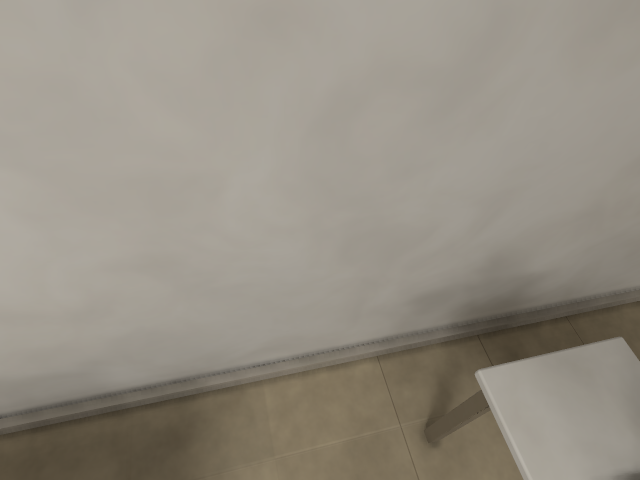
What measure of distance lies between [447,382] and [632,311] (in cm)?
134.7

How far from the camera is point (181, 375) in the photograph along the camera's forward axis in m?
1.799

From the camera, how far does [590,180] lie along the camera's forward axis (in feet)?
4.327

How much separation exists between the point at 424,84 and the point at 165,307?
1014 mm

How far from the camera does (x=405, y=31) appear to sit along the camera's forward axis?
741 millimetres

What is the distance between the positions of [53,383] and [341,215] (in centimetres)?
131.7

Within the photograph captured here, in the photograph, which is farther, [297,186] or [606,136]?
[606,136]

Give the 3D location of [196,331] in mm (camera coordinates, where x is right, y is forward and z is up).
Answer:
(-458, 1494, -340)

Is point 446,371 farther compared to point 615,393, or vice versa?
point 446,371

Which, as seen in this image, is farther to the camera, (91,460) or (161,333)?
(91,460)

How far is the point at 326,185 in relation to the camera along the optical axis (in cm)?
102.5

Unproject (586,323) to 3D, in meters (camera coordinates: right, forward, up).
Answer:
(1.567, 2.366, -0.491)

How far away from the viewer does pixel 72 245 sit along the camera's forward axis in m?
0.975

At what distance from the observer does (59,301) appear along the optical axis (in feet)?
3.744

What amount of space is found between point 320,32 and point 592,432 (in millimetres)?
1370

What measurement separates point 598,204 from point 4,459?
253.8 cm

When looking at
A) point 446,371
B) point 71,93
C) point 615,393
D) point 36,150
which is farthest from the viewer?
point 446,371

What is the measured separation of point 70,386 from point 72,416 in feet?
0.752

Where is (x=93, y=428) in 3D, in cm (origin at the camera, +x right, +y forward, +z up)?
(-98.9, 175.7, -82.3)

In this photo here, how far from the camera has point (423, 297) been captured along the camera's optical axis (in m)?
1.760

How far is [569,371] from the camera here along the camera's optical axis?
1344 millimetres

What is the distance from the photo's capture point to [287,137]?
0.871 m

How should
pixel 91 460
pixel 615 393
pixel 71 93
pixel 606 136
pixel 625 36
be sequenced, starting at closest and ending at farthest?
pixel 71 93, pixel 625 36, pixel 606 136, pixel 615 393, pixel 91 460
